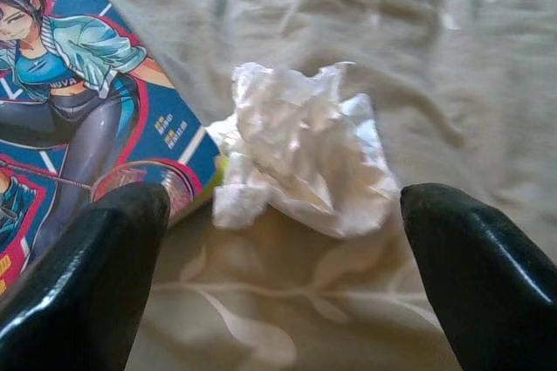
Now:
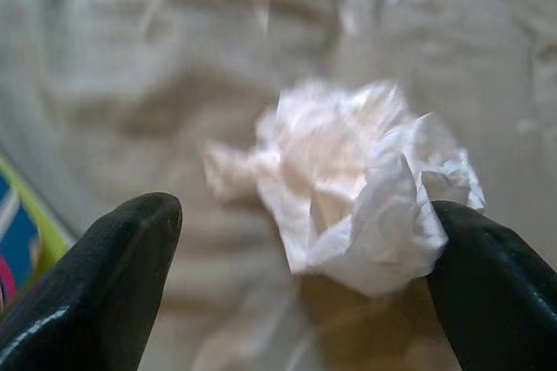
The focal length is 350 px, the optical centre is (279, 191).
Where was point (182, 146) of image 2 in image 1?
hidden
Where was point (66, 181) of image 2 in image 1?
hidden
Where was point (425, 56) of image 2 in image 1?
[522, 45]
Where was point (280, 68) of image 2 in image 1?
[387, 56]
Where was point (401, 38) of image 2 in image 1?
[497, 31]
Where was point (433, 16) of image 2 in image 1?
[531, 10]
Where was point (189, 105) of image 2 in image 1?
hidden
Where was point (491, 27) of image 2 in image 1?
out of view
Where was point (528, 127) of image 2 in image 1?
out of view
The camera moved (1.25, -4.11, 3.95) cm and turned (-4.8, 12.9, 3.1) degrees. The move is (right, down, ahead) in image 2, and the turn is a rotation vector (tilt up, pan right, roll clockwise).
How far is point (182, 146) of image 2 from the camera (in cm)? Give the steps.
In image 1: hidden, so can't triangulate
Depth: about 14.6 cm
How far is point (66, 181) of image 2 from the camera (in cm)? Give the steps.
In image 1: hidden, so can't triangulate
Depth: about 13.4 cm
